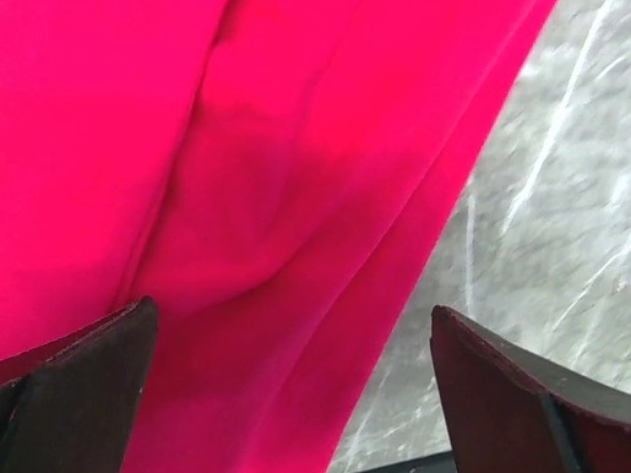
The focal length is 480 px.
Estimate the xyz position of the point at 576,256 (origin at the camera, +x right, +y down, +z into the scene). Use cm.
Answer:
(12.1, 0.9, 22.3)

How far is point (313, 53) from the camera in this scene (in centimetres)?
15.9

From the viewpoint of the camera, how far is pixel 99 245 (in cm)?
14.5

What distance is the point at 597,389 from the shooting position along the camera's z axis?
0.273ft

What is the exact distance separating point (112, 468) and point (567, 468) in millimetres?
102

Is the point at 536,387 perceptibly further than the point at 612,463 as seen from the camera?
Yes

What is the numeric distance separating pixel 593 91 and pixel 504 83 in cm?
5.1

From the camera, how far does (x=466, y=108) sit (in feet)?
0.590

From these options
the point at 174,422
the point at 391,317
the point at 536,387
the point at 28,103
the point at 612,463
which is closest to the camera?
the point at 612,463

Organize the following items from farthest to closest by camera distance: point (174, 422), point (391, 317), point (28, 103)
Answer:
point (391, 317)
point (174, 422)
point (28, 103)

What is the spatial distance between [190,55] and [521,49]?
0.403 ft

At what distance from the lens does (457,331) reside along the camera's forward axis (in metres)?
0.122

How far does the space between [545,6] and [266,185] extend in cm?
12.5

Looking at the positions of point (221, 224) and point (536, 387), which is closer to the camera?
point (536, 387)

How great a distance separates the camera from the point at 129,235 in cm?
14.8

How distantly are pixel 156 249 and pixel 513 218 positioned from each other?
14.6cm

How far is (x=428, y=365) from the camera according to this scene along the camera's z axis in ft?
0.675

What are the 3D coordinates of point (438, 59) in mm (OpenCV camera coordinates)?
(42, -61, 169)

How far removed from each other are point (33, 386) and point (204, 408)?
88 millimetres

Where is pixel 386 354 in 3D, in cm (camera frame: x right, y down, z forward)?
(2.9, 4.9, 19.7)

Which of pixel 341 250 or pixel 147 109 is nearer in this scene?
pixel 147 109

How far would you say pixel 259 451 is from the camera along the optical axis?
0.177 meters

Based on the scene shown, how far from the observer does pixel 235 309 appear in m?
0.165
